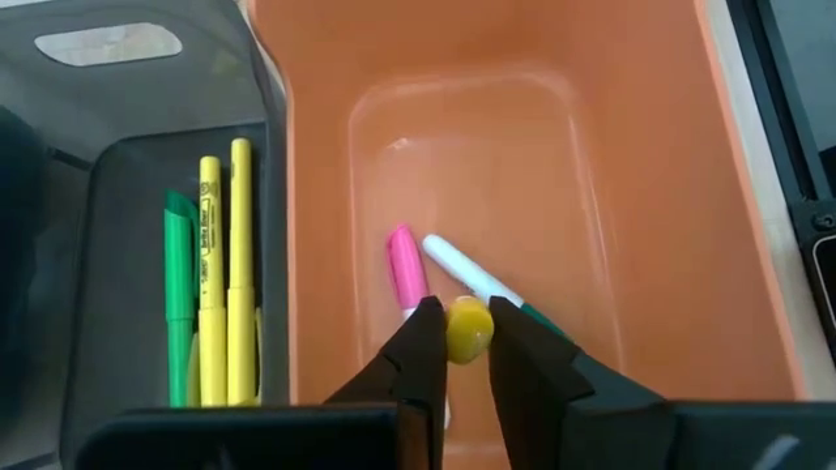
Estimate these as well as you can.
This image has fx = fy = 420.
How far do I shift left or right to line up with the pink marker at (406, 266)?
Left: 1.7 cm.
How far left or right of the fingertips is the orange bin at (653, 197)?
Right: 7.6 cm.
Measure how far the grey bin at (118, 157) is from the gripper's fingertips.
Approx. 21.9 cm.
To get my fingers lined up with the white-and-green marker at (473, 277), which way and how far do I move sideways?
Right: 1.2 cm.
my fingertips and the yellow marker at (469, 328): how far apart?
Approx. 1.7 cm.
